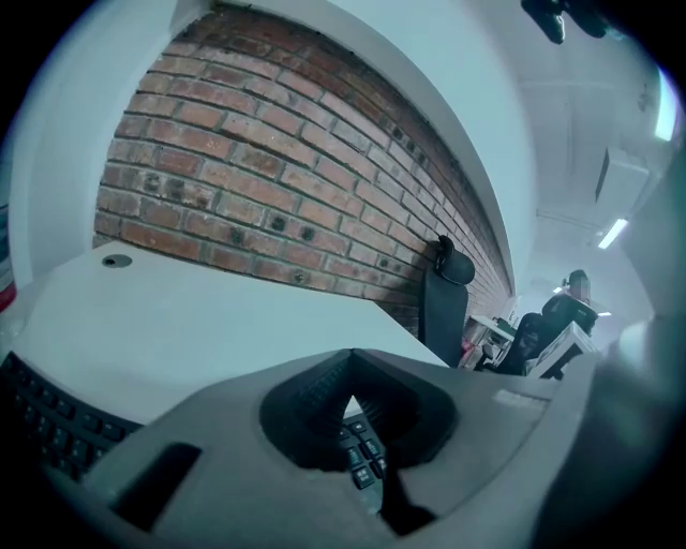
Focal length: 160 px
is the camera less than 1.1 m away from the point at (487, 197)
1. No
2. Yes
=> 2.
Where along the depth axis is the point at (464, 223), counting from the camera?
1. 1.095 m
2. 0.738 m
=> 2.
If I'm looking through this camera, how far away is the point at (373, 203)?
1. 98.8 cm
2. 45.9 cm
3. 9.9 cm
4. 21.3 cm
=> 2.
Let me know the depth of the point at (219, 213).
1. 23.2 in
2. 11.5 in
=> 2.
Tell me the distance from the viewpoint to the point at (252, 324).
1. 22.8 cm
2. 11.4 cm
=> 1.
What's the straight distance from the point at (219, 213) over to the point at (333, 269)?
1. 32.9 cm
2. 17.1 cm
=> 1.
